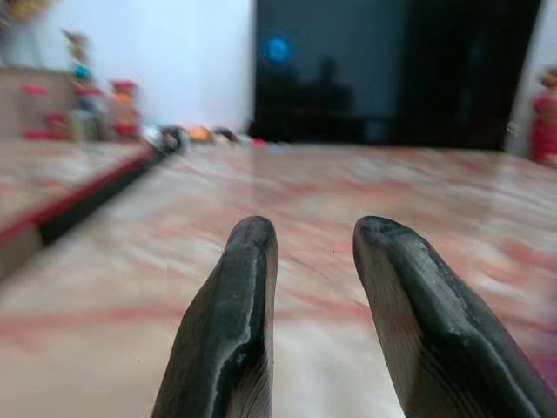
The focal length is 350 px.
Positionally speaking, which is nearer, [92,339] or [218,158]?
[92,339]

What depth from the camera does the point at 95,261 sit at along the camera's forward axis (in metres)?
0.38

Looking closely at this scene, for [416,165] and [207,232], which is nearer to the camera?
[207,232]

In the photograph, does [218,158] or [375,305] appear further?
[218,158]

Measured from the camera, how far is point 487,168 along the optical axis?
3.128ft

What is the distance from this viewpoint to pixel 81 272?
366 millimetres

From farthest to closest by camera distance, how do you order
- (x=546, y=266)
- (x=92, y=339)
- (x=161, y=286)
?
1. (x=546, y=266)
2. (x=161, y=286)
3. (x=92, y=339)

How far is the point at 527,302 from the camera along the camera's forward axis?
0.34m

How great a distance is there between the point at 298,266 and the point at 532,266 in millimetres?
282

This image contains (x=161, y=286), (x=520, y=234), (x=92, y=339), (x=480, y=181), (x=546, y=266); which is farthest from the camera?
(x=480, y=181)

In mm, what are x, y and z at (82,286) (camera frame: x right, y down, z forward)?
(-190, 78, 342)

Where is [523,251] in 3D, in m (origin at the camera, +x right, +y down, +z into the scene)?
(0.322, 0.057, 0.452)

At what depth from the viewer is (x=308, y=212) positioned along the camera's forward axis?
1.869ft

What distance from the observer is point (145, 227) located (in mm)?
476

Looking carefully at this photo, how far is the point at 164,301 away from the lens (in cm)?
32.5

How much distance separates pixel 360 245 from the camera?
0.10 meters

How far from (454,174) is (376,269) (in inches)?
36.66

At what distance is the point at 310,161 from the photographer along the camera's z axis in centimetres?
92.8

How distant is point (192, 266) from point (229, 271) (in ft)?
1.07

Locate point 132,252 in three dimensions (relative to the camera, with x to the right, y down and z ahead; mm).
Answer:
(-167, 53, 407)

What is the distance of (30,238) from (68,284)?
0.569ft

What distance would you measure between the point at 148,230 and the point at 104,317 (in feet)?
0.58

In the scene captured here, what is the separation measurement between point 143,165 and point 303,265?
2.180 feet
